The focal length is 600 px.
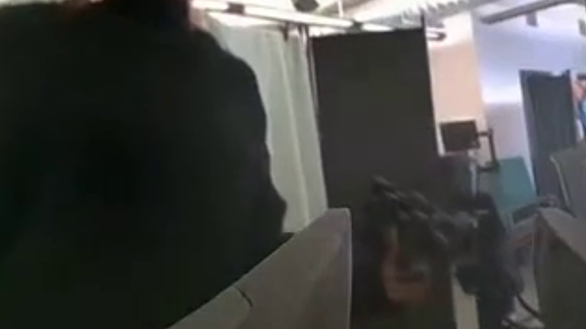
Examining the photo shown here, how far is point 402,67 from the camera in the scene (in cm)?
276.4

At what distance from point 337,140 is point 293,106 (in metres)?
0.270

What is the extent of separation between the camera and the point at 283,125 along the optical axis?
258.9 cm

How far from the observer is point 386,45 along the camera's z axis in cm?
277.0

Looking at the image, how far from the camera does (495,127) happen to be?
5.009 metres

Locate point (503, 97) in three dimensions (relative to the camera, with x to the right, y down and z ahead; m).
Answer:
(1.815, -0.575, 4.987)

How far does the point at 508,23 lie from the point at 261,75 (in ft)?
10.834

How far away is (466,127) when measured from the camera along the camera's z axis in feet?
16.689

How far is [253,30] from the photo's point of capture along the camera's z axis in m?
2.520

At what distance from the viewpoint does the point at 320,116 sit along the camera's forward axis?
2.749 meters

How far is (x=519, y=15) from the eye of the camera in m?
4.984

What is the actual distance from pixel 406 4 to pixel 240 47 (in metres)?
3.006

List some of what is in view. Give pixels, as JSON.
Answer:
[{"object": "person", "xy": [99, 158]}]

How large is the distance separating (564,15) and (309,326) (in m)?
5.576

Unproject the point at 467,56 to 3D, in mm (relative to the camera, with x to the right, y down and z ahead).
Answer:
(1525, -940, 5065)
